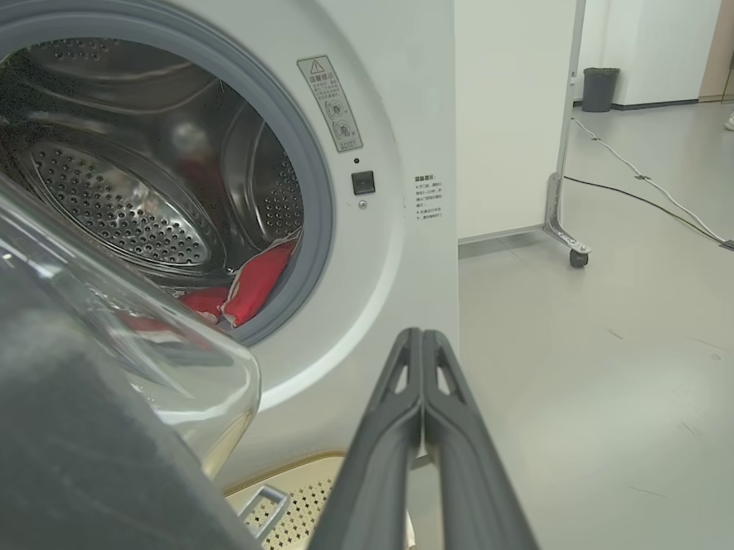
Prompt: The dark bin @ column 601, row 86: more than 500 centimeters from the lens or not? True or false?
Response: false

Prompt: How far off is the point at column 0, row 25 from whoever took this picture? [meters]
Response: roughly 0.302 meters

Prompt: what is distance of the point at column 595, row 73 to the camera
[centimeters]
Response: roughly 271.3 centimeters

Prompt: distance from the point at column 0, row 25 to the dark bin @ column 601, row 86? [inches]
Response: roughly 129.7 inches

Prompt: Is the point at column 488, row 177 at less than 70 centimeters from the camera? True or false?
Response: false

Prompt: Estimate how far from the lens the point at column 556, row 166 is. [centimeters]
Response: roughly 109.6 centimeters

